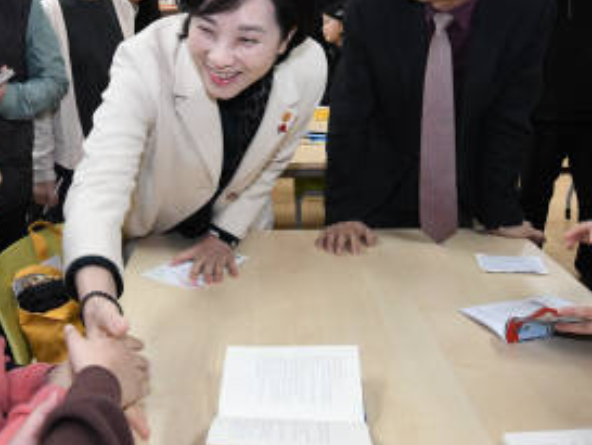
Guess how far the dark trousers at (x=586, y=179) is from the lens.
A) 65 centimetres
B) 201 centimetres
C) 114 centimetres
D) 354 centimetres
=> D
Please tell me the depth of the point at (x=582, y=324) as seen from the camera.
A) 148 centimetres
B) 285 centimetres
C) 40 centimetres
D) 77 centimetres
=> A
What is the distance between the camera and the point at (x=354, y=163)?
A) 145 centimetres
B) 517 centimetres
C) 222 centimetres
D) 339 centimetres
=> C
